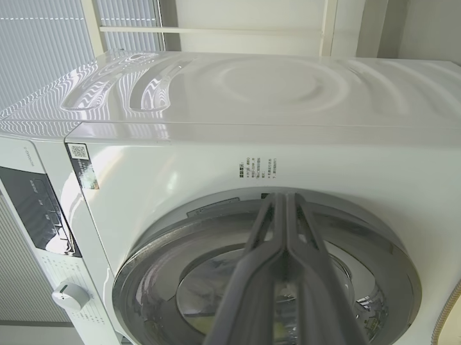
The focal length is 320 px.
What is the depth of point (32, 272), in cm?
162.5
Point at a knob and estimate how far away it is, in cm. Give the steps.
Location: (69, 296)
Edge pixels: (57, 287), (83, 306)
Size in pixels = sqrt((83 - 57)**2 + (306 - 287)**2) = 32 px
Physical size ~ 5.1 cm
Depth = focal length * physical size / size in pixels = 320 * 5.1 / 32 = 51.0 cm
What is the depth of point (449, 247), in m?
0.452
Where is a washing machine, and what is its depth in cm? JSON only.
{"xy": [140, 155], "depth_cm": 36.6}
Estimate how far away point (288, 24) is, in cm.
105.0
